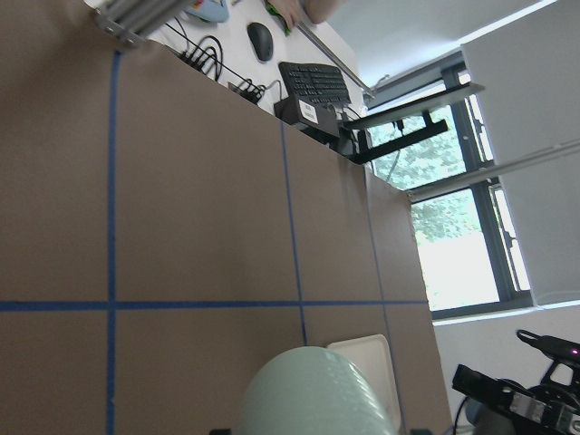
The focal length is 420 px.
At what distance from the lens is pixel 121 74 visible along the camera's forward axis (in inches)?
22.77

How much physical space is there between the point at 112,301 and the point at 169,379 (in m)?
0.122

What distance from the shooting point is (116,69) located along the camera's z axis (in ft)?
1.882

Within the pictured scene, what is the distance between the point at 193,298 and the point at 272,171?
33.6 cm

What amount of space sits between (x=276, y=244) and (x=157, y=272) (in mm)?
280

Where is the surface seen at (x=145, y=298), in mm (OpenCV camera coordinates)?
(-178, 97, 517)

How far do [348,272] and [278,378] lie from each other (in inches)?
33.22

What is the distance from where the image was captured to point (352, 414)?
0.140 metres

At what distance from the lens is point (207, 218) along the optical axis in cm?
64.6

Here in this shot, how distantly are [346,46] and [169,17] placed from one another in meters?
1.297

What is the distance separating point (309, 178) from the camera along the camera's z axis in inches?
37.53

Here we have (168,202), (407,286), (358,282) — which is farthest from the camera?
(407,286)

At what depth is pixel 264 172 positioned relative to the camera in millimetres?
805

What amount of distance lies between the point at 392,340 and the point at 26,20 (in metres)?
1.006

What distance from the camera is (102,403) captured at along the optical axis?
17.38 inches

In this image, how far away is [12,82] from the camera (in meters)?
0.451

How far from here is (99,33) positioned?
564 millimetres

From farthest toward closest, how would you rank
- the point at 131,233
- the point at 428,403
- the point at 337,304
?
the point at 428,403 → the point at 337,304 → the point at 131,233

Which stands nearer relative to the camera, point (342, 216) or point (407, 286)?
point (342, 216)

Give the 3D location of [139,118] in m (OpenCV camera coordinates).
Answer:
(-0.210, -0.141, 0.584)

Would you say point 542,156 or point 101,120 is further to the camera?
point 542,156

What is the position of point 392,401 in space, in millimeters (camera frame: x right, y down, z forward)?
(245, 434, 1010)

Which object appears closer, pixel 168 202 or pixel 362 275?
pixel 168 202
